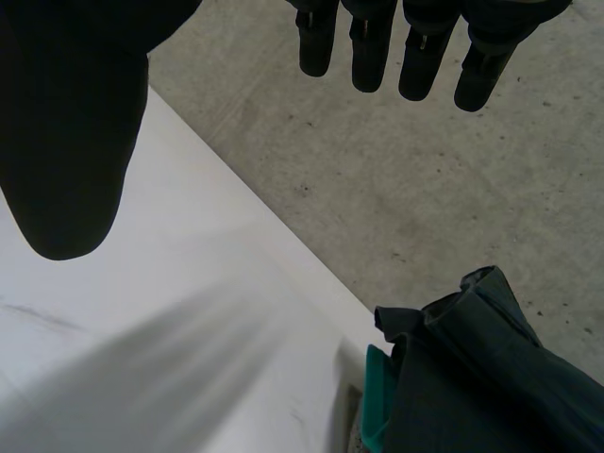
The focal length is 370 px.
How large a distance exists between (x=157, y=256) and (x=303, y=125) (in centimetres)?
42.1

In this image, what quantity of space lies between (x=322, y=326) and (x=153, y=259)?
0.24 metres

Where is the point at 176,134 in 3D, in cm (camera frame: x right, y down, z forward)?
(-21.4, -15.5, 64.7)

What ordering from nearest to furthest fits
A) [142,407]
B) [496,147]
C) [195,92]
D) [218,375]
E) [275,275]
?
[142,407] → [218,375] → [275,275] → [496,147] → [195,92]

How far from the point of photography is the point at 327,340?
46.8 cm

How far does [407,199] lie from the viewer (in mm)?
651

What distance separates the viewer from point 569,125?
1.875ft

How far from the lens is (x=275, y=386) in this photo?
331 mm

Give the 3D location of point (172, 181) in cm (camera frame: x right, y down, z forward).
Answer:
(-16.7, -5.5, 48.9)

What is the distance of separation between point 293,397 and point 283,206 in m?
0.42

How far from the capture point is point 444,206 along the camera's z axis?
0.64 m

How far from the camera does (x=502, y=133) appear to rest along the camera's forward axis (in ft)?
1.96

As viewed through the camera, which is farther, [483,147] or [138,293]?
[483,147]

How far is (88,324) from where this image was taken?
245mm

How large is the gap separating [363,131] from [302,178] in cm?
14.0

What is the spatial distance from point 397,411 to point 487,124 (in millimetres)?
524

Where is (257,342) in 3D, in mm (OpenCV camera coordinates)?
(-40, 116, 362)

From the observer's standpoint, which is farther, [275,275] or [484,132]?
[484,132]

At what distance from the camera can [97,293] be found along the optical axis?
0.881 feet

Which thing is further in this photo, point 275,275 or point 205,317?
point 275,275

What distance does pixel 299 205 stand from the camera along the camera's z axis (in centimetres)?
70.6

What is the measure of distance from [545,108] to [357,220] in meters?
0.35

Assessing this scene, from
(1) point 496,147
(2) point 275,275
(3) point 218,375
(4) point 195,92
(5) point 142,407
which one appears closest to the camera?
(5) point 142,407
